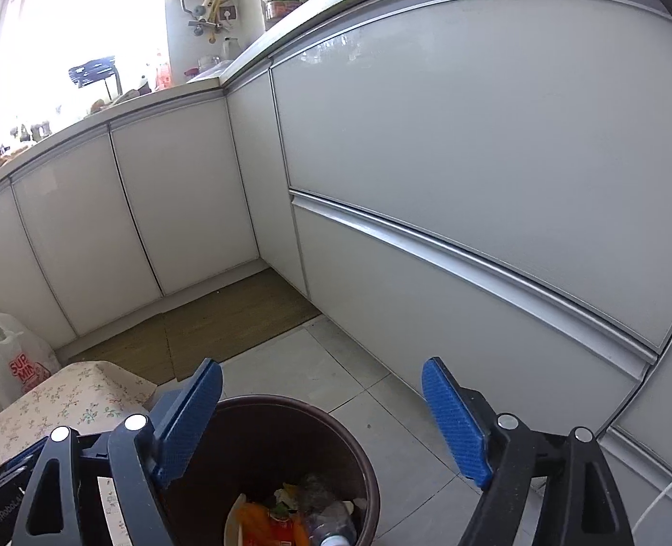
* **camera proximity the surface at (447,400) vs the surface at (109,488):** the surface at (447,400)
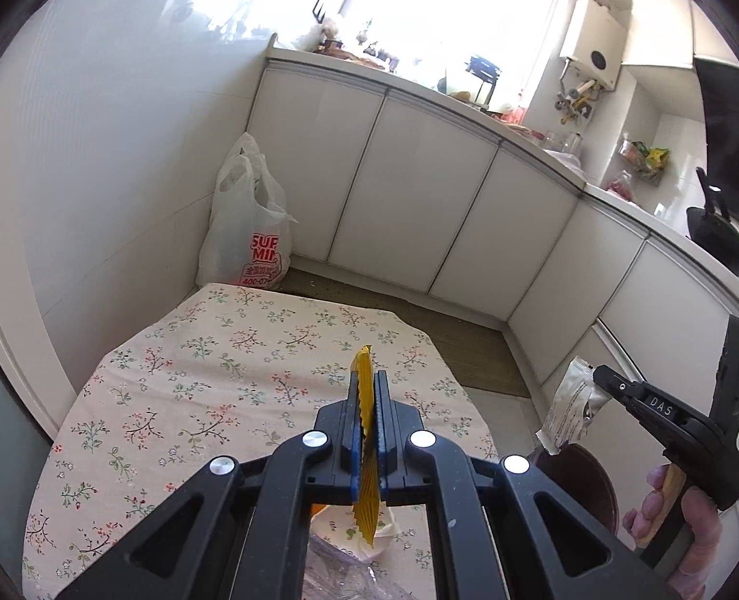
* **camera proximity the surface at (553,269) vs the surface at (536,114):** the surface at (553,269)
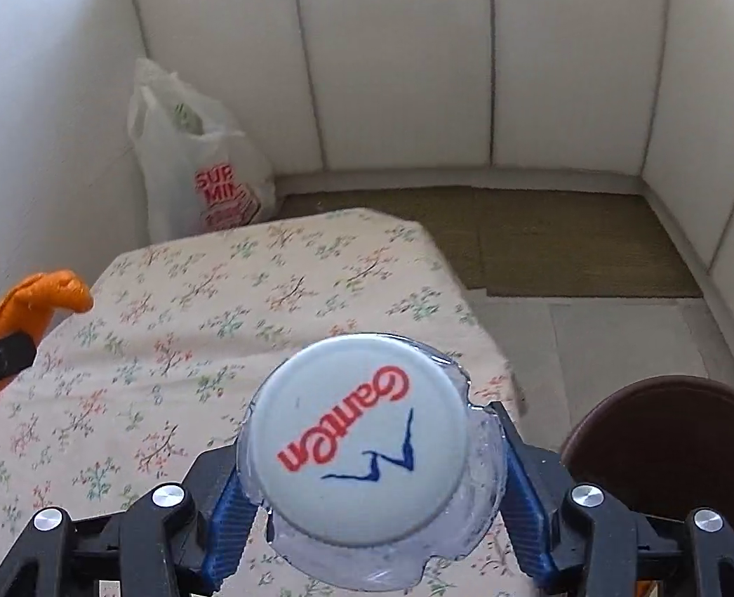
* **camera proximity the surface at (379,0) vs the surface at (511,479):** the surface at (511,479)
